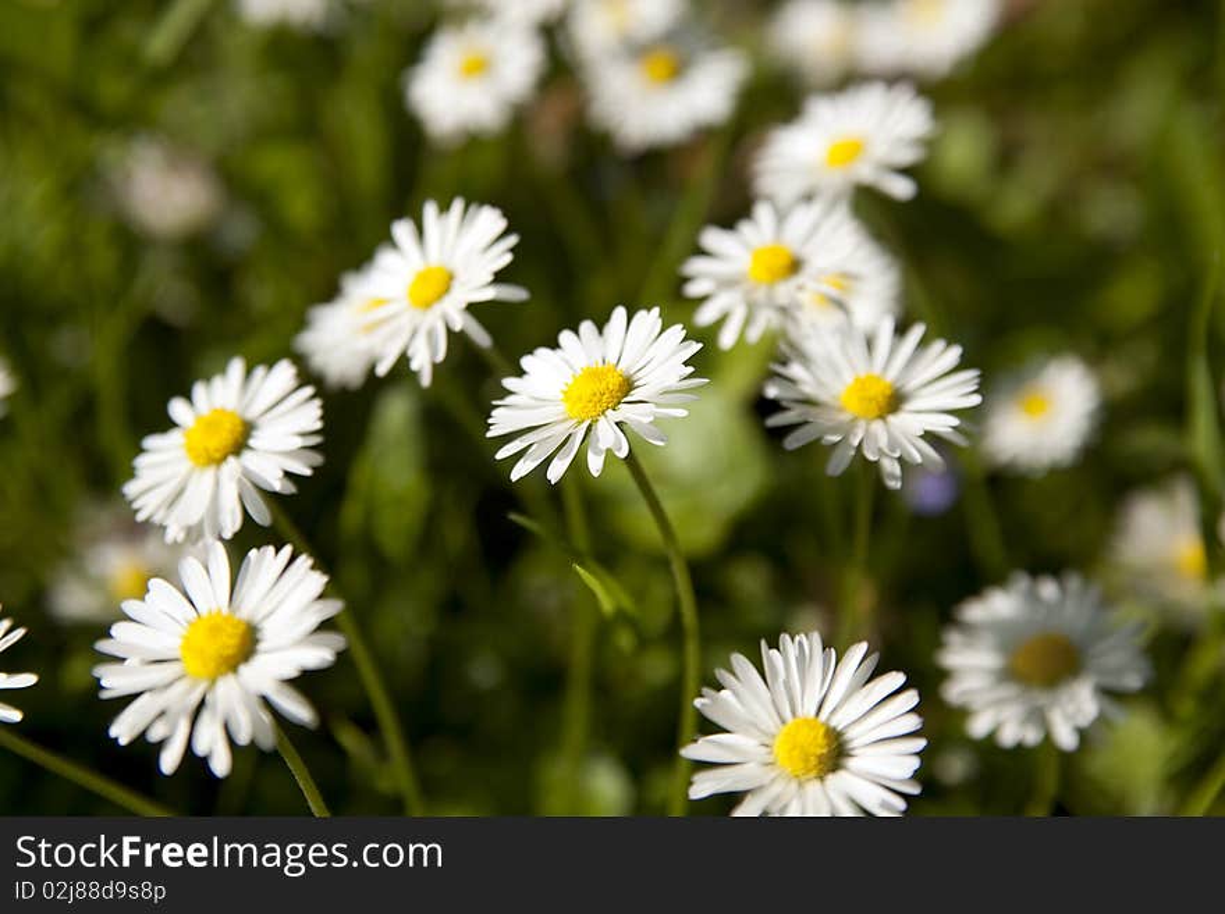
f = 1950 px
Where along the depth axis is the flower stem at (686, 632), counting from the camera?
~19.8 centimeters
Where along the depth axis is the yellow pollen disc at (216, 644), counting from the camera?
~17.9 centimeters
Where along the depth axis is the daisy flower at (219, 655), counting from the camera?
~17.8 centimeters
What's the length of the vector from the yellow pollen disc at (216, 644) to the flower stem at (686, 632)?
~4.8 centimeters
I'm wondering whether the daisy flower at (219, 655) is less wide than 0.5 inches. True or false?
False
